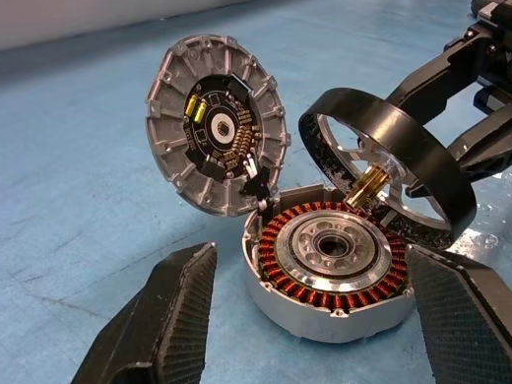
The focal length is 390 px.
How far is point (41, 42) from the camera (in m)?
0.515
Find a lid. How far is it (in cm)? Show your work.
Pixel: (220, 140)
Opposite edges: (194, 36), (239, 215)
Span in pixels = sqrt((239 - 194)**2 + (215 - 36)**2) = 185 px
Real span ~ 8.9 cm
Distance = focal length * real span / span in pixels = 390 * 8.9 / 185 = 18.8 cm
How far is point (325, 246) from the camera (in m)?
0.204
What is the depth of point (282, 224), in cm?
21.7
